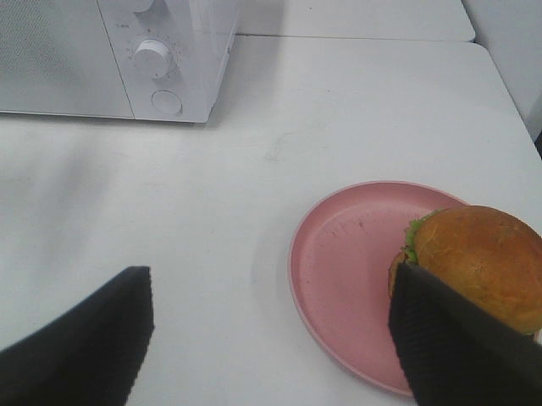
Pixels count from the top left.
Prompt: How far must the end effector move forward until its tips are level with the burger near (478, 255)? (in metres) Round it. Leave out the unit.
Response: 0.16

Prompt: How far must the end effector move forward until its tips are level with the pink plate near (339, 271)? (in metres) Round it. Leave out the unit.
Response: 0.24

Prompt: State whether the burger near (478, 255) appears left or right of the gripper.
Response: right

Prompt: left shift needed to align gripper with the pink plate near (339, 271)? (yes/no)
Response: No

